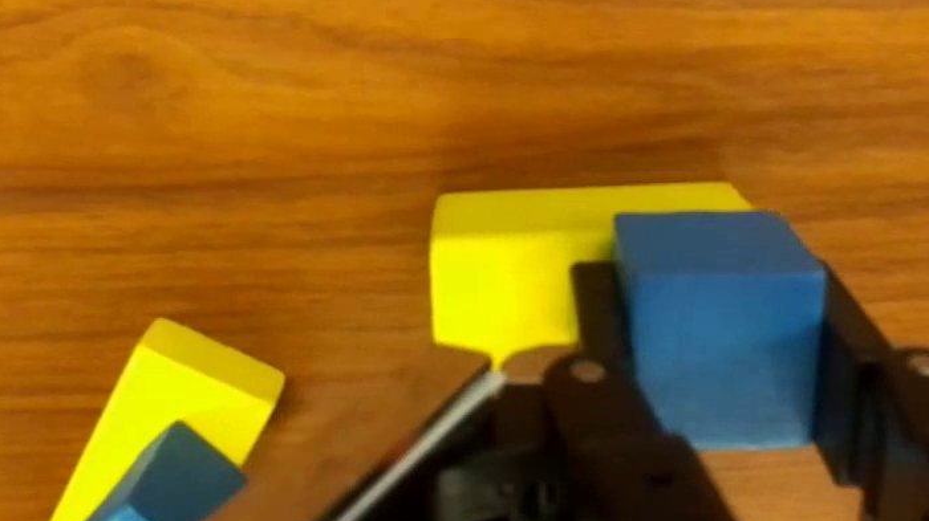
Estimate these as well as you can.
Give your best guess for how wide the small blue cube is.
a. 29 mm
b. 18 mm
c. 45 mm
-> a.
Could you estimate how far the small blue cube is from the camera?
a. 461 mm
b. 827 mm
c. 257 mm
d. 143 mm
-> d.
